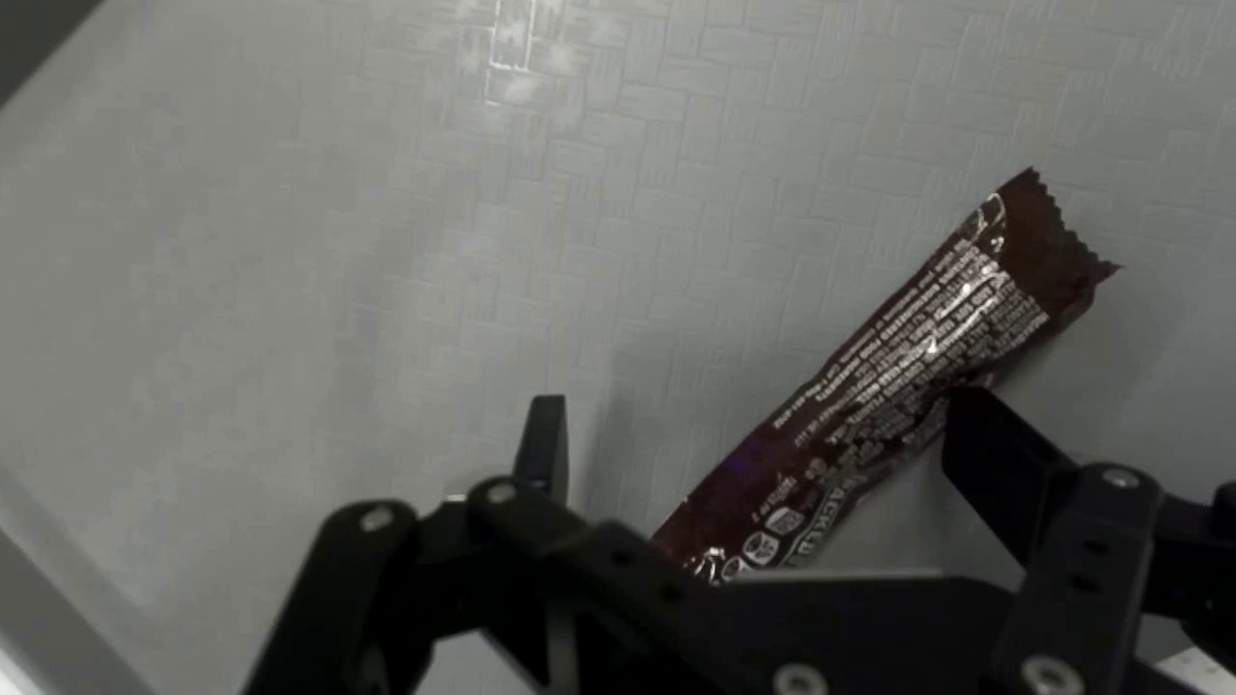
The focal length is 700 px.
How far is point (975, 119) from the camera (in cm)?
16.3
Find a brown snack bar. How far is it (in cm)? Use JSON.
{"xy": [997, 291], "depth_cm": 14.7}
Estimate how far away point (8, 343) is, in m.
0.209
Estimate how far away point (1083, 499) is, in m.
0.103
